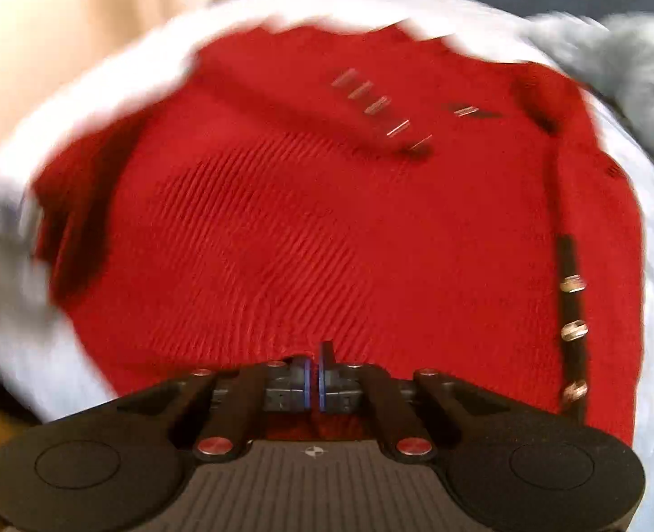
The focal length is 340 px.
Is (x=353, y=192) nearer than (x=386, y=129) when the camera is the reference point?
Yes

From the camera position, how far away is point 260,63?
343mm

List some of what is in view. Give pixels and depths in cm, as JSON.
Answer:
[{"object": "cardigan", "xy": [319, 219], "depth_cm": 21.5}]

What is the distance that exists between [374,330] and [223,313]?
8.3cm

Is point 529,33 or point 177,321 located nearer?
point 177,321

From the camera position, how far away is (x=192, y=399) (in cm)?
7.3

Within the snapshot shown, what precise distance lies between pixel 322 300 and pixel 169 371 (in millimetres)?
94

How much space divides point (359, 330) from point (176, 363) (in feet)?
0.335

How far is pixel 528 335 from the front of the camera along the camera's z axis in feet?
0.603

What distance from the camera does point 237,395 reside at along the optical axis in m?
0.078

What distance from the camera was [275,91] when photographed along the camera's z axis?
312 mm

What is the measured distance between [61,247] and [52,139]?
0.759 ft

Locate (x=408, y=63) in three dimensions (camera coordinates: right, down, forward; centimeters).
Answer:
(10.7, -25.9, 37.0)

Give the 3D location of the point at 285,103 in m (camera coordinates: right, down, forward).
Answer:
(-0.039, -0.157, 0.299)

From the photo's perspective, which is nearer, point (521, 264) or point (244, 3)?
point (521, 264)

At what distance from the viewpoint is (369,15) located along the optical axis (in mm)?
586

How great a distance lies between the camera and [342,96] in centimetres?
30.8

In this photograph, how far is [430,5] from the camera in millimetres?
734
